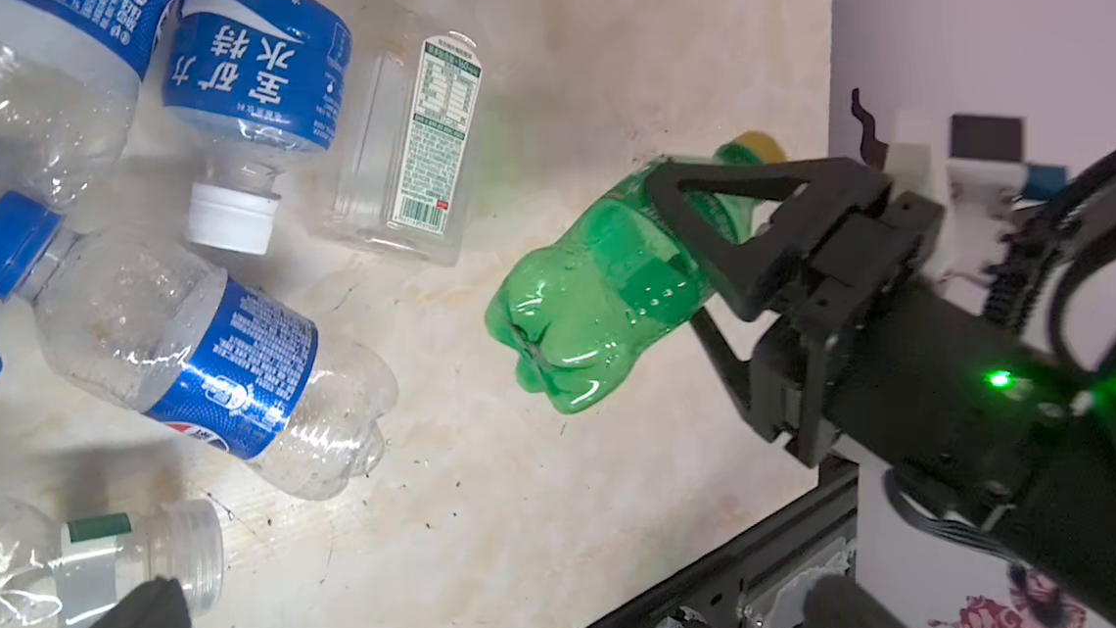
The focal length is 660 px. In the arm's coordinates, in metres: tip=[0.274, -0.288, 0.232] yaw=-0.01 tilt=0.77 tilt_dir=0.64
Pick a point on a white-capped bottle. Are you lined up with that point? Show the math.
White-capped bottle: pixel (423, 60)
Spot straight below the gripper: (188, 393)
Error right in the image ≈ 0.090 m
Error up in the image ≈ 0.116 m
Image right, in the arm's axes = (cos(yaw), sin(yaw)) = (cos(-0.01), sin(-0.01)) = (1.000, -0.010)
Image up, in the arm's axes = (-sin(yaw), cos(yaw)) = (0.010, 1.000)
Move = error right × image right + error up × image up = 0.090 × (1.000, -0.010) + 0.116 × (0.010, 1.000) = (0.091, 0.115) m
New position = tip + move = (0.274, -0.288) + (0.091, 0.115) = (0.365, -0.173) m
Distance to move = √(0.091² + 0.115²) = 0.147 m
Lined up (within 0.02 m)? 0.147 ≥ 0.02, so no
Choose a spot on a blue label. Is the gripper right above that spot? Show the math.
Blue label: pixel (234, 394)
Spot straight below the gripper: (188, 393)
Error right in the image ≈ 0.014 m
Error up in the image ≈ -0.002 m
Image right, in the arm's axes = (cos(yaw), sin(yaw)) = (cos(-0.01), sin(-0.01)) = (1.000, -0.010)
Image up, in the arm's axes = (-sin(yaw), cos(yaw)) = (0.010, 1.000)
Move = error right × image right + error up × image up = 0.014 × (1.000, -0.010) + (-0.002) × (0.010, 1.000) = (0.014, -0.002) m
New position = tip + move = (0.274, -0.288) + (0.014, -0.002) = (0.288, -0.290) m
Distance to move = √(0.014² + (-0.002)²) = 0.014 m
Lined up (within 0.02 m)? 0.014 < 0.02, so yes
